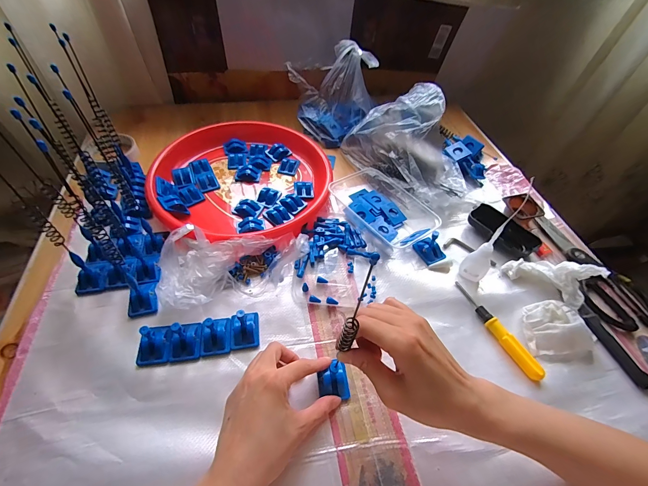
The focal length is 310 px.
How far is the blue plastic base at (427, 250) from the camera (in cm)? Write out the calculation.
Opposite edges: (412, 248), (439, 233)
Real span across the view ≈ 4.6 cm
Apparent span = √((439 - 412)² + (248 - 233)²) = 31 px
Distance = focal length × real span / apparent span = 310 × 4.6 / 31 = 46.0 cm
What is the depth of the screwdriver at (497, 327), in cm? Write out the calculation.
Opposite edges: (455, 285), (542, 380)
Real span across the view ≈ 16.6 cm
Apparent span = √((542 - 455)² + (380 - 285)²) = 129 px
Distance = focal length × real span / apparent span = 310 × 16.6 / 129 = 39.9 cm
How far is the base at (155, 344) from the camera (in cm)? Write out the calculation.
Opposite edges: (152, 327), (152, 365)
Real span across the view ≈ 4.3 cm
Apparent span = 365 - 327 = 38 px
Distance = focal length × real span / apparent span = 310 × 4.3 / 38 = 35.1 cm
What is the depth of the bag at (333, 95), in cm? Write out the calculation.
Opposite edges: (339, 42), (339, 147)
Real span across the view ≈ 20.8 cm
Apparent span = 147 - 42 = 105 px
Distance = focal length × real span / apparent span = 310 × 20.8 / 105 = 61.4 cm
